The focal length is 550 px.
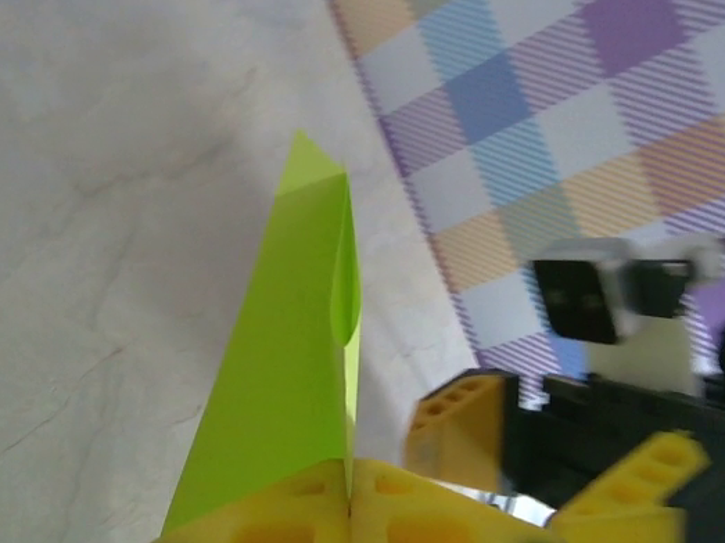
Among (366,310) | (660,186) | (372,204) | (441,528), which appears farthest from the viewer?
(660,186)

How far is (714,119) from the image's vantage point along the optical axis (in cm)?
61.6

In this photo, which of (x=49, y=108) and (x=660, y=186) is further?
(x=660, y=186)

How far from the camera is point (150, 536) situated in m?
0.231

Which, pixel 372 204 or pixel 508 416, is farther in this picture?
pixel 372 204

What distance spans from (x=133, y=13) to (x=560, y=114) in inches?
20.04

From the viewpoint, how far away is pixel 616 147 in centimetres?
65.7

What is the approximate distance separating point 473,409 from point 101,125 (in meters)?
0.244

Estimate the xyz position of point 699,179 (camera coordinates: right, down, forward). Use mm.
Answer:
(383, -105, 630)

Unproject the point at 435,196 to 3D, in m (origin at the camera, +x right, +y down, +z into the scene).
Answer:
(0.100, -0.103, 0.752)

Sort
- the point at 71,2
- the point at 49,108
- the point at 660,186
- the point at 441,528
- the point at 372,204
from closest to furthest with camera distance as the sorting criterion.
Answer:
the point at 441,528 < the point at 49,108 < the point at 71,2 < the point at 372,204 < the point at 660,186

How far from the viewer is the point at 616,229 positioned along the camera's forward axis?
2.206 feet

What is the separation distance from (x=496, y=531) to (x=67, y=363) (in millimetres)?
215

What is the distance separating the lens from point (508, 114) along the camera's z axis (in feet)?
2.293

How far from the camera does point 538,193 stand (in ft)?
2.298

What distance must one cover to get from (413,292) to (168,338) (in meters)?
0.346

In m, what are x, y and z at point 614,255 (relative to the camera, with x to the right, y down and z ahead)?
(0.101, -0.006, 0.222)

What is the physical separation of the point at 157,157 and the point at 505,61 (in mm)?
514

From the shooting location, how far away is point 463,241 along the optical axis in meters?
0.748

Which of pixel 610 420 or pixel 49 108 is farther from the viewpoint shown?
pixel 49 108

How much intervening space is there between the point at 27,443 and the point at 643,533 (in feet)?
0.708

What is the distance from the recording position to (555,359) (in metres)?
0.729

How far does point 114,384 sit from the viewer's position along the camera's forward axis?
243 millimetres
